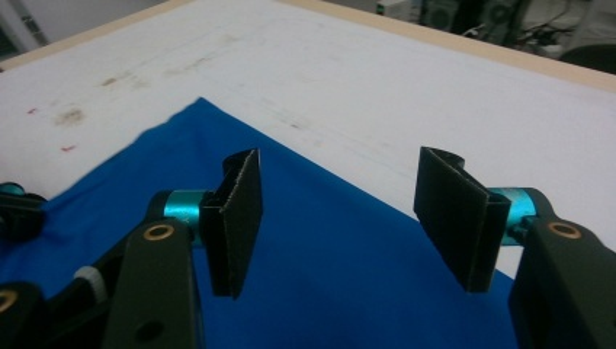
i need the depth for the cloth @ (327, 277)
[mm] Number only.
=> 181
i need the depth for the spot at pixel (115, 205)
[mm] Number only.
=> 221
i need the depth for the spot at pixel (297, 322)
[mm] Number only.
=> 167
